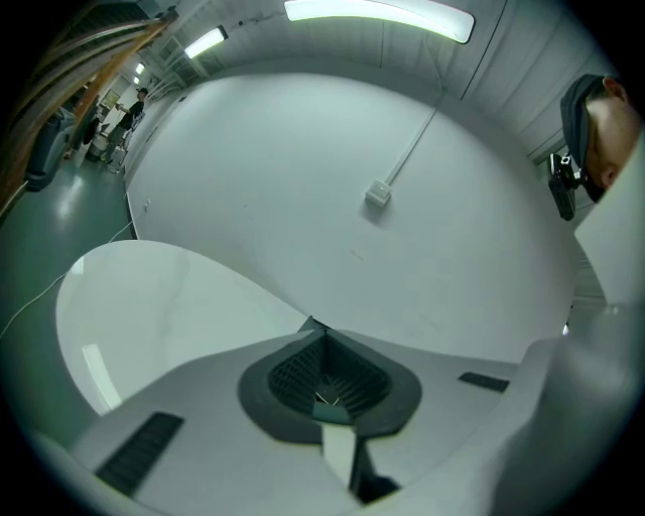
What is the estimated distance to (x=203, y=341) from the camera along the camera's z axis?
0.679ft

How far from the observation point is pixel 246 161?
0.718 metres

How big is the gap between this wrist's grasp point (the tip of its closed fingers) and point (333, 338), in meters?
0.014

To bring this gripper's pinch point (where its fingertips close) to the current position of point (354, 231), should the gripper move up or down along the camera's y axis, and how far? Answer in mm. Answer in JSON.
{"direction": "up", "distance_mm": 161}

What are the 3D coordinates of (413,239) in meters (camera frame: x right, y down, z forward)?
(0.367, -0.076, 0.566)

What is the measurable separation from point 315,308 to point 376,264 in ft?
0.982

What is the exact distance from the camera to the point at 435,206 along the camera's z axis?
1.845 feet

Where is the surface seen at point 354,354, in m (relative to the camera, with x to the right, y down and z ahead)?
(0.017, 0.054, 0.076)

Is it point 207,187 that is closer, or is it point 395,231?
point 395,231

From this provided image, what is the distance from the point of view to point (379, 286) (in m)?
0.570

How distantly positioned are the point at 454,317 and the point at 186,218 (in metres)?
1.532

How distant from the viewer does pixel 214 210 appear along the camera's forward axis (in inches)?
28.24

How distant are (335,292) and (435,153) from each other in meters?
0.852

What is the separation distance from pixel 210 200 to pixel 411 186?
1061 millimetres

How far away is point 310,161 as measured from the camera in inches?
25.89

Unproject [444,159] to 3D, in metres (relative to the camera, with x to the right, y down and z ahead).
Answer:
(0.615, -0.500, 0.569)

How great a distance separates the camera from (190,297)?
0.268 metres

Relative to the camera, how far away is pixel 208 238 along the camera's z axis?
2.314ft

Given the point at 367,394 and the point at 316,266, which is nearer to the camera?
the point at 367,394

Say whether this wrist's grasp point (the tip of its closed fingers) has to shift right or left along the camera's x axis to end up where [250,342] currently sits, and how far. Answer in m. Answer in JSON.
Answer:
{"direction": "left", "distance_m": 0.168}

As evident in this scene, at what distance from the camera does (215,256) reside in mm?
686

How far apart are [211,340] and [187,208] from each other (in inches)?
38.52

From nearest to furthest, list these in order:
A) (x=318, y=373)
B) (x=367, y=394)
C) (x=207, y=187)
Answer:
(x=367, y=394)
(x=318, y=373)
(x=207, y=187)

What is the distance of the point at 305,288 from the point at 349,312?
199 millimetres

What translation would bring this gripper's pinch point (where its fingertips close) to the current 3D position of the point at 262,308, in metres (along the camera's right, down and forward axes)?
(-0.198, 0.106, 0.329)

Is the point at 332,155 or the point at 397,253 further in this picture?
the point at 332,155

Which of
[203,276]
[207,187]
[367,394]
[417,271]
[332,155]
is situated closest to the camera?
[367,394]
